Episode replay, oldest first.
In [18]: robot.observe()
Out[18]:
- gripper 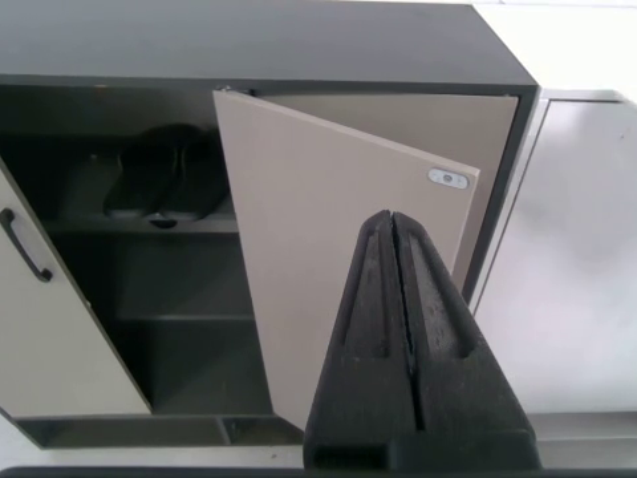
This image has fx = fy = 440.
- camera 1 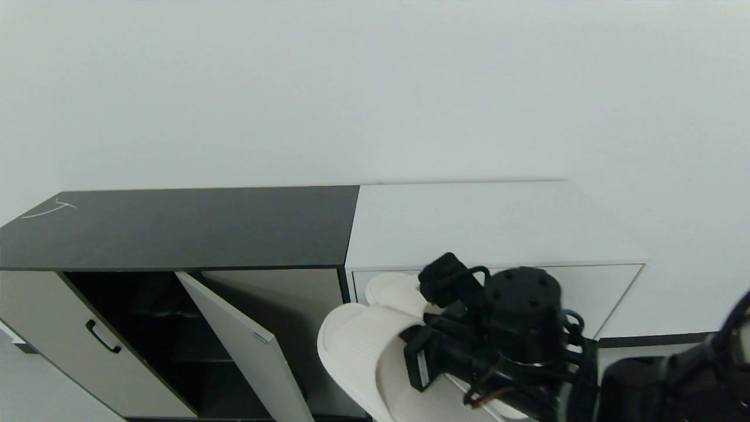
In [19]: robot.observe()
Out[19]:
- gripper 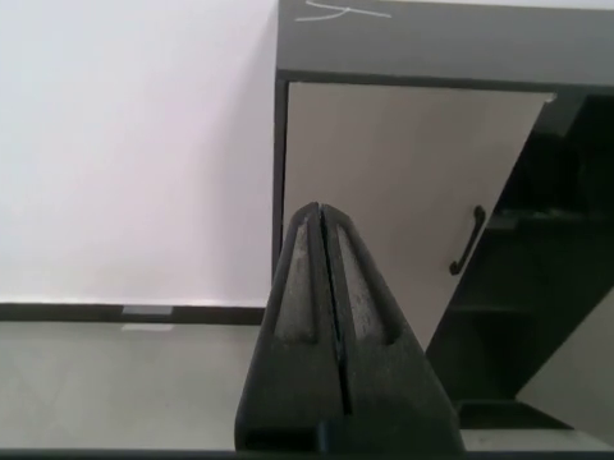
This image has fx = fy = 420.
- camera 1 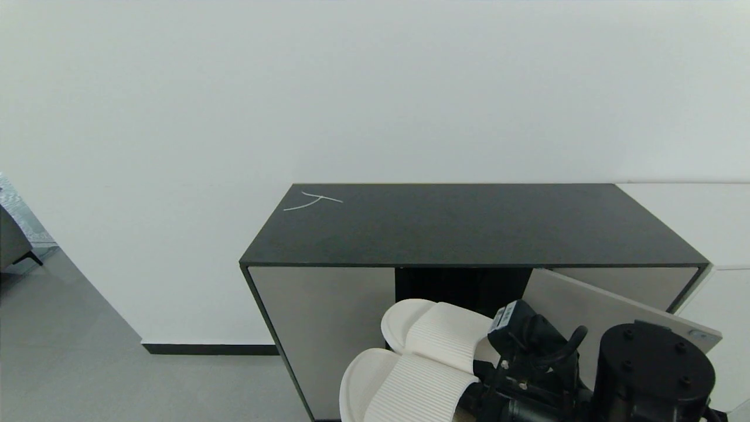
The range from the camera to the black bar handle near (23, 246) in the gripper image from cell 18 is 0.409 m.
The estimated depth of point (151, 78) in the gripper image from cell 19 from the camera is 0.499 m.
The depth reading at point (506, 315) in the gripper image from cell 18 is 0.465 m.
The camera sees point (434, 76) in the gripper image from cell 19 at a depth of 0.301 m.
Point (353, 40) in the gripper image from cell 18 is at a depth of 0.347 m.
